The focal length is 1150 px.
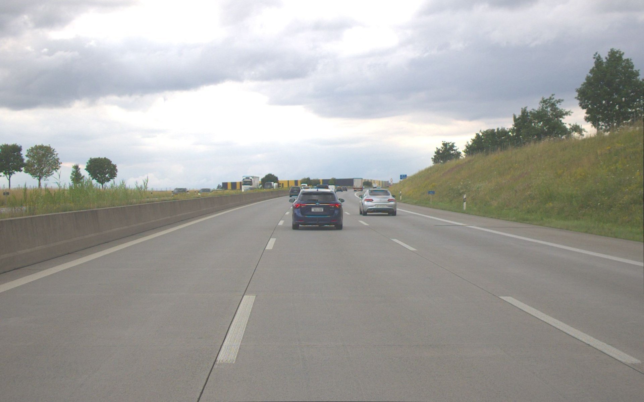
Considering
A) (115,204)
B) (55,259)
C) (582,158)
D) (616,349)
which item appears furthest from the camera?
(582,158)

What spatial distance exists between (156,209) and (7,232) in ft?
65.4

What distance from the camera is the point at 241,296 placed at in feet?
51.4

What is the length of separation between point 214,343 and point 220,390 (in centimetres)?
253

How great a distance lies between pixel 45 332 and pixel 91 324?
818 millimetres

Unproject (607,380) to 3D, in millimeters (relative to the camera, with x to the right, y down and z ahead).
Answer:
(2256, 1434, 9013)

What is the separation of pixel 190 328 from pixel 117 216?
788 inches

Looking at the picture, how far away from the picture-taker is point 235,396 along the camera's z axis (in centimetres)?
827

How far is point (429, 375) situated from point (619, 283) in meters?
9.38

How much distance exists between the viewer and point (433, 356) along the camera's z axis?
401 inches

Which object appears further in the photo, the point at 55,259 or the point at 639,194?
the point at 639,194

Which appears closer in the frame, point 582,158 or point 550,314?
point 550,314

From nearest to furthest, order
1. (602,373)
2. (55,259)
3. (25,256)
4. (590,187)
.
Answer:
(602,373), (25,256), (55,259), (590,187)

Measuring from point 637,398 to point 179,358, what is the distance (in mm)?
3957

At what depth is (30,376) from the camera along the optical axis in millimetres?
9159

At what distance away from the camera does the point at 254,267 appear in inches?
835

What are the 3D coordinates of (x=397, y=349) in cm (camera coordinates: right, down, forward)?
(72, 141, 1067)

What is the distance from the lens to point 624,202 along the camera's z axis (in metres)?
50.3

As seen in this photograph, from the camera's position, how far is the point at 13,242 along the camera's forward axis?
66.8 feet

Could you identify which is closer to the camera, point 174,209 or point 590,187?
point 174,209

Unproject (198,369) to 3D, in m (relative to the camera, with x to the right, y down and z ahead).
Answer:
(-1.01, 1.41, 9.49)

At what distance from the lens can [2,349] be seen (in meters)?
10.5

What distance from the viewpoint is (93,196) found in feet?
103
